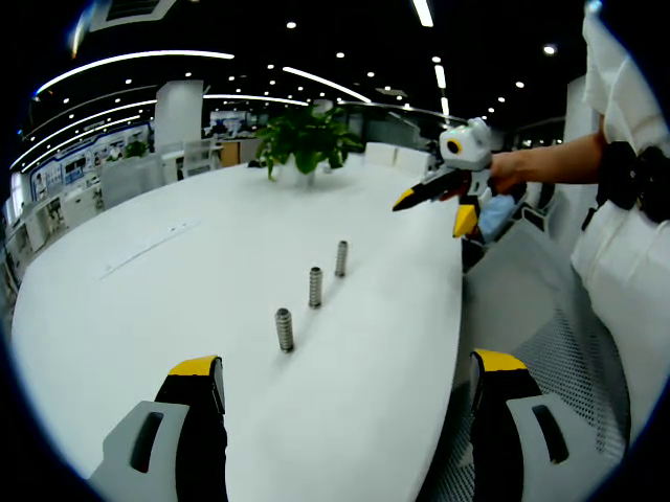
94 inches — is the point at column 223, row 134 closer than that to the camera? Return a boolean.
false
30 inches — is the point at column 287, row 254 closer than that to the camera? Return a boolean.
true
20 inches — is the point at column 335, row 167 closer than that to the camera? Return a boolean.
false
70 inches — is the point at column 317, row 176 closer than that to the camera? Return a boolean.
true
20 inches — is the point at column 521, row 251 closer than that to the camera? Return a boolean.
true
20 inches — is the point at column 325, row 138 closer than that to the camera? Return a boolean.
false
